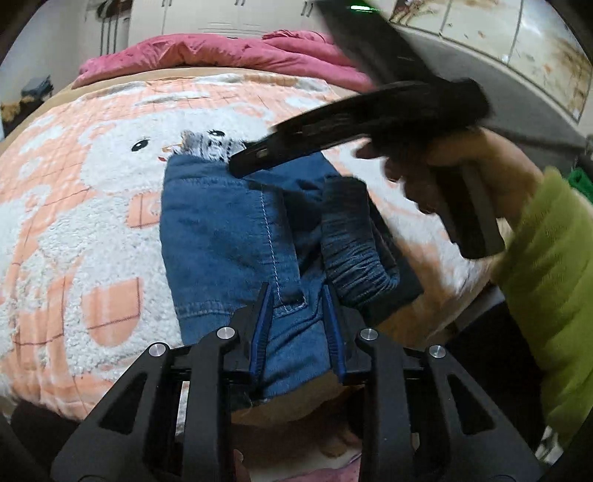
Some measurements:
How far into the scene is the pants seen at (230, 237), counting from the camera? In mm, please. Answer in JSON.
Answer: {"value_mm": 131}
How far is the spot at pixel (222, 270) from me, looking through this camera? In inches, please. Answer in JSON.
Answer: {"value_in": 4.7}
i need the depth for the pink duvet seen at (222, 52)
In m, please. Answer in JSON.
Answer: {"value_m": 0.697}
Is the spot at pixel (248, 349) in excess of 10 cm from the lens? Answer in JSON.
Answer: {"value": false}
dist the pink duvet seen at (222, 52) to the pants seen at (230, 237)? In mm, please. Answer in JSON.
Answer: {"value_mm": 1001}
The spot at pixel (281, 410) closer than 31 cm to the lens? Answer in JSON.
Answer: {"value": true}
